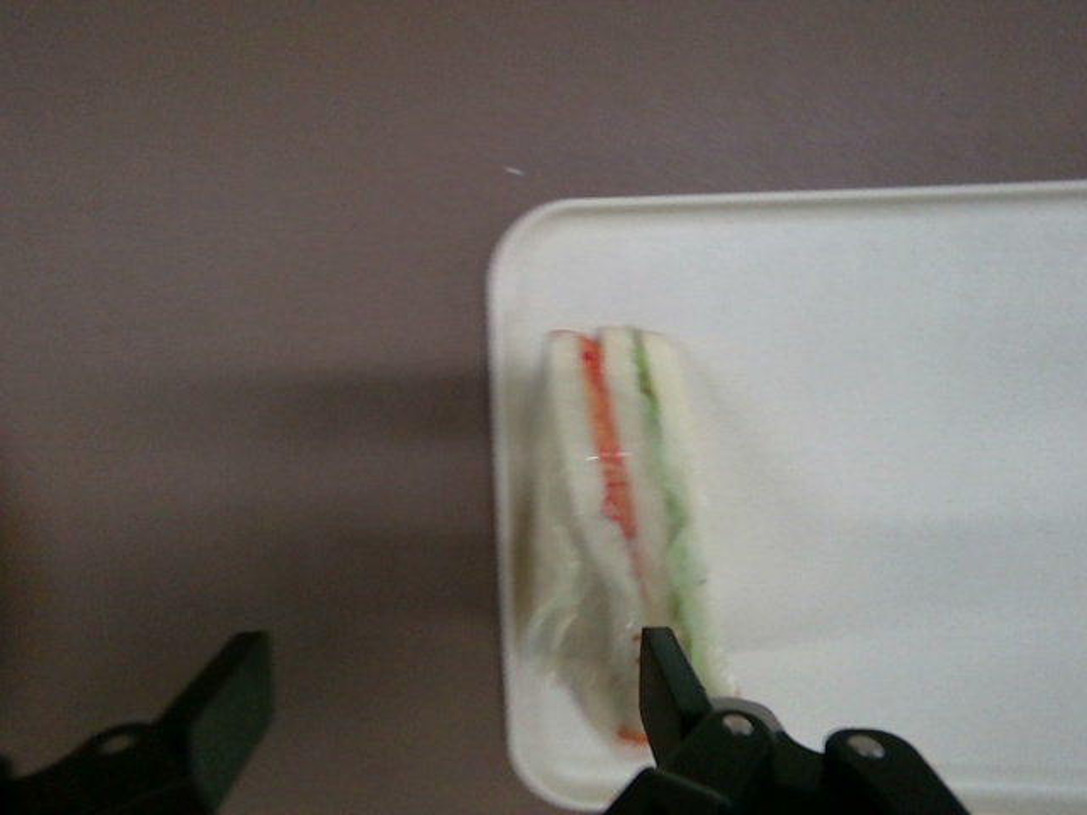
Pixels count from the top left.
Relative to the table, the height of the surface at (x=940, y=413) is 0.0 cm.
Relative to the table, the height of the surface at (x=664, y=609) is 7.9 cm.
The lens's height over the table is 27.7 cm.
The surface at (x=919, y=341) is 0.0 cm above the table.
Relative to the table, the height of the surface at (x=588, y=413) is 5.3 cm.
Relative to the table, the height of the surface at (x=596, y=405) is 5.1 cm.
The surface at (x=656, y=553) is 7.4 cm above the table.
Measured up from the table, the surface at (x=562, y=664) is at 5.9 cm.
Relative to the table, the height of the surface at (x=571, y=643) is 6.4 cm.
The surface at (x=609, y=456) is 6.2 cm above the table.
